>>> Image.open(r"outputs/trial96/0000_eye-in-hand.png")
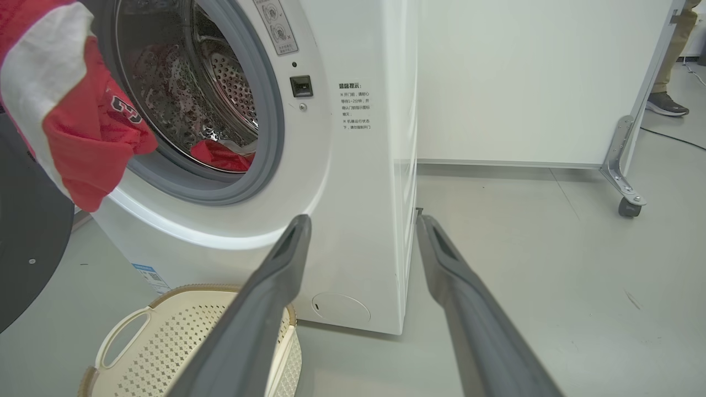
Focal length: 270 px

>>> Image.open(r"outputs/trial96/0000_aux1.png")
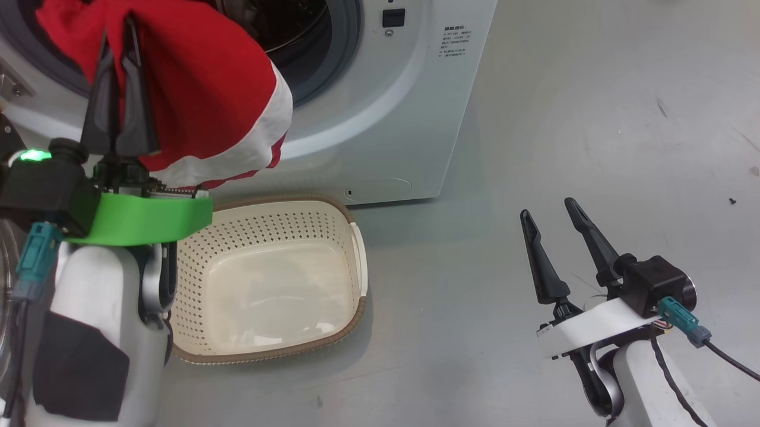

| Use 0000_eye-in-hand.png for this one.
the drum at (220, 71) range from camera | 67 centimetres |
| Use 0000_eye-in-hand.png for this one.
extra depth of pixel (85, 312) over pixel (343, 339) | 12 centimetres |
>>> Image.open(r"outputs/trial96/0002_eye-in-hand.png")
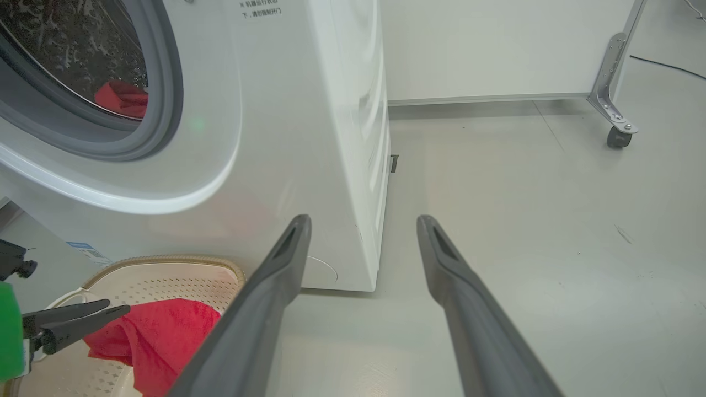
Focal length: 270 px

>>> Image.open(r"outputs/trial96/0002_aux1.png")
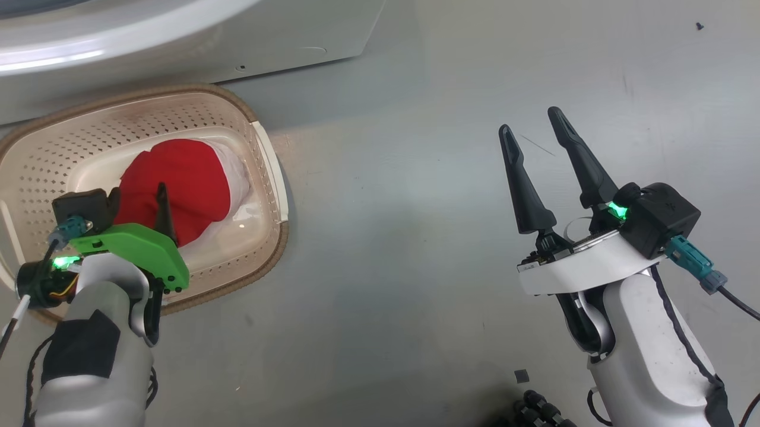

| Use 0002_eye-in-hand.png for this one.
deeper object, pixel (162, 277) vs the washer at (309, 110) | pixel (162, 277) |
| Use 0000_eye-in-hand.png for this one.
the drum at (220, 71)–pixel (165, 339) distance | 62 centimetres |
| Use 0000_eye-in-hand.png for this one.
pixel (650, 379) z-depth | 41 centimetres |
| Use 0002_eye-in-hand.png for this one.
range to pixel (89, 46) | 48 centimetres |
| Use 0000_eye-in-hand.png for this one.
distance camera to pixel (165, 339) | 49 centimetres |
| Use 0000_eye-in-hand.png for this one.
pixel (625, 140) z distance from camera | 74 centimetres |
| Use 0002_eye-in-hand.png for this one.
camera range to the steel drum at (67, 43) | 42 centimetres |
